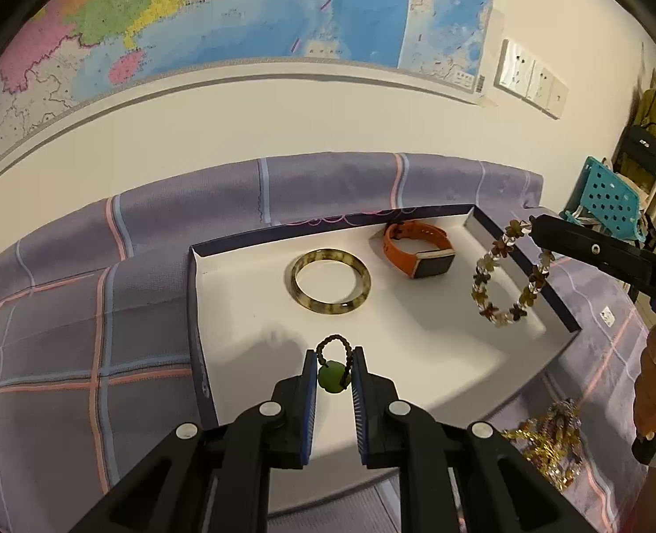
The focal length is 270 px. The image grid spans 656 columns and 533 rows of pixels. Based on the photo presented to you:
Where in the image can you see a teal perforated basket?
(605,198)

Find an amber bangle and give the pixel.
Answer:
[331,280]

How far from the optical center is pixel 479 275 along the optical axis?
0.143 m

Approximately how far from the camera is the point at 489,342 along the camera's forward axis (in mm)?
186

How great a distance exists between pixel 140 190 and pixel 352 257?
0.229m

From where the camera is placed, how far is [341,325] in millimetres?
187

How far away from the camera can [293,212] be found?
0.302 metres

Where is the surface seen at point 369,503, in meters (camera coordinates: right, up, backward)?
(0.023, -0.130, -0.105)

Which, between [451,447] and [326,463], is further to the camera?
[326,463]

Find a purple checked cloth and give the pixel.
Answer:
(88, 317)

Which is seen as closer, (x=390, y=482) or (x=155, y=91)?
(x=390, y=482)

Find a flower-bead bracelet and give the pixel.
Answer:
(510, 273)

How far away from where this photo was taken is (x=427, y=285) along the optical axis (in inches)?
8.74

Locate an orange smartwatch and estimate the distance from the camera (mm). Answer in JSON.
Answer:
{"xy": [422, 255], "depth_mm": 211}

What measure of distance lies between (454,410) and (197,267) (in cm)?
21.3

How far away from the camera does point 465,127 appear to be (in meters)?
0.328

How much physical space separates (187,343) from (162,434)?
0.216 ft

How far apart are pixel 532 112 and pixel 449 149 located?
227 millimetres

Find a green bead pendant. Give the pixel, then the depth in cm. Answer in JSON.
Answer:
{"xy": [331, 377], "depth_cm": 11.8}

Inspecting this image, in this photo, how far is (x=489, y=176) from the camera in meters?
0.381

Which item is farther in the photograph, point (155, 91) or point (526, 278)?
point (526, 278)

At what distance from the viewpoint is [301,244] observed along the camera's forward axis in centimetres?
22.7

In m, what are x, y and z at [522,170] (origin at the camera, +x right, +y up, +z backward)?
(0.393, 0.207, -0.423)
